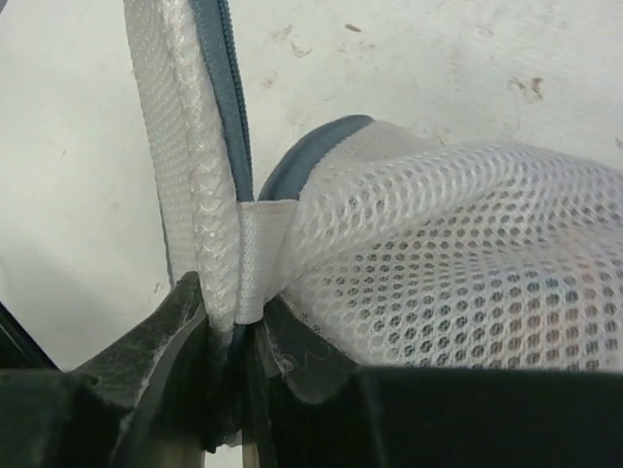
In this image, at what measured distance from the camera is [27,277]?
434 millimetres

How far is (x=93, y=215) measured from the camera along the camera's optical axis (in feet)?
1.379

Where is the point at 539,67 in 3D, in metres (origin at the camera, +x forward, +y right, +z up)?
(0.325, 0.134, 0.100)

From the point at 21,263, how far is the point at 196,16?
431 mm

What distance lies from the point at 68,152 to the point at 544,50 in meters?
0.380

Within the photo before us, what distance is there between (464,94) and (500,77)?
22 millimetres

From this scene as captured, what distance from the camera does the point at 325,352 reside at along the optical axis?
8.8cm

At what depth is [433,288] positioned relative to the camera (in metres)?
0.163

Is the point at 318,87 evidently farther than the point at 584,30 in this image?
Yes

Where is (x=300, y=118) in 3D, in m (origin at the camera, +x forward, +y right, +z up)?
(0.370, -0.009, 0.083)

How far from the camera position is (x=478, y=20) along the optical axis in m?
0.341

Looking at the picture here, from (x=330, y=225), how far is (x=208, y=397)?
0.181ft

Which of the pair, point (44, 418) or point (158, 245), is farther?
point (158, 245)

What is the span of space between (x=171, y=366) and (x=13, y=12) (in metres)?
0.585

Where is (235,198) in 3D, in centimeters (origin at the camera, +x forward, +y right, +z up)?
(9.4, -1.4, 0.6)

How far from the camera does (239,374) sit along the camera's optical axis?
103mm

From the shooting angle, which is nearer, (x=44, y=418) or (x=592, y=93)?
(x=44, y=418)

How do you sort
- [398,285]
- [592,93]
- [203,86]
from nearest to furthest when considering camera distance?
[203,86], [398,285], [592,93]

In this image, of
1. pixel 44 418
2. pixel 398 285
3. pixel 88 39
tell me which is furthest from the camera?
pixel 88 39

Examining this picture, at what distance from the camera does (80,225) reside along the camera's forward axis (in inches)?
16.67

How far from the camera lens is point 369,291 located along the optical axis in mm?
155

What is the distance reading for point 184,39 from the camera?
0.295ft

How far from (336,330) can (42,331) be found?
0.364m
